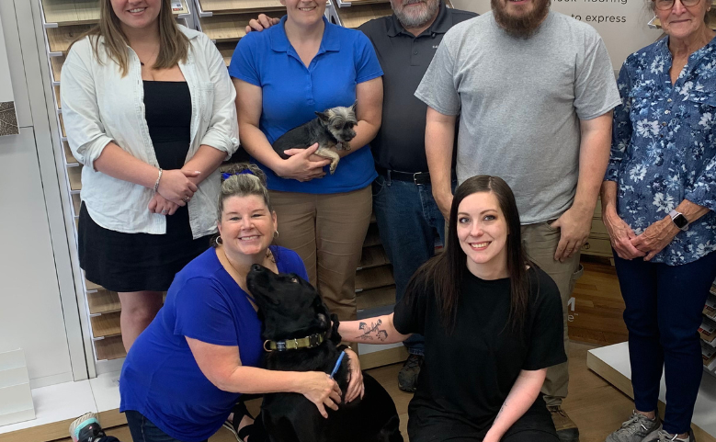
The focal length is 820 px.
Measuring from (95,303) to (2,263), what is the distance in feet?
1.22

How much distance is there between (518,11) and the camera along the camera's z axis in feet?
7.94

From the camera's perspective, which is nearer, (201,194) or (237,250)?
(237,250)

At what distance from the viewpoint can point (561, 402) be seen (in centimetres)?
288

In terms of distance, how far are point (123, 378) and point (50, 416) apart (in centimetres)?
76

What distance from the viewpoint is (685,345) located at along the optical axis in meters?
2.51

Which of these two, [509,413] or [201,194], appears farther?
[201,194]

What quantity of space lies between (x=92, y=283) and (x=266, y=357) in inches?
43.4

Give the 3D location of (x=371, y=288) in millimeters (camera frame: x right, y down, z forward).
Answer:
(57, 278, 3362)

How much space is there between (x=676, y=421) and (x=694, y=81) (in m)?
1.09

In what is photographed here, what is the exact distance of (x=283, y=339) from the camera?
222 cm

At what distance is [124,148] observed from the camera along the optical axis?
2569 millimetres

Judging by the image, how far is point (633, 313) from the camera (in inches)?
104

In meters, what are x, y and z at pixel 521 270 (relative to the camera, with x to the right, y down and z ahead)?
(0.44, 0.13, 2.20)

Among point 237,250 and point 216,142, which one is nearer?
point 237,250

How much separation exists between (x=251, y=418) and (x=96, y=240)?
829mm

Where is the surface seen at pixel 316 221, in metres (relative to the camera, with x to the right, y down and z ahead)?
(-0.15, 0.00, 2.89)

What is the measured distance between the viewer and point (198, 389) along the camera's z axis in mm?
2320

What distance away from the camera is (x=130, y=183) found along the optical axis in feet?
8.51

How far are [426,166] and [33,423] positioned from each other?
170cm

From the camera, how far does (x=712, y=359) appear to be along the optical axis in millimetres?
2922
